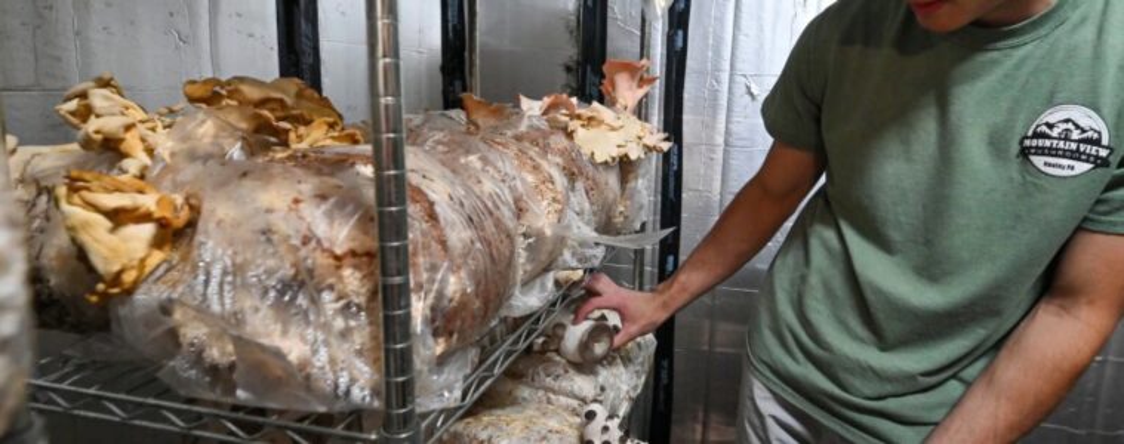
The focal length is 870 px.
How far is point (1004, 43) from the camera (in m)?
0.95
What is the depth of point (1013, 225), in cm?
96.6
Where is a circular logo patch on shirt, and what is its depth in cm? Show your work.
Position in the image: (1068, 141)
Opposite edges: (1021, 145), (1108, 138)
Size in pixels = sqrt((1108 - 1021)^2 + (145 - 138)^2) = 87 px
Real size: about 9.3 cm
Distance = focal length * real size / size in pixels = 870 * 9.3 / 87 = 93.0 cm
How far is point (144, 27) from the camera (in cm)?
120.7
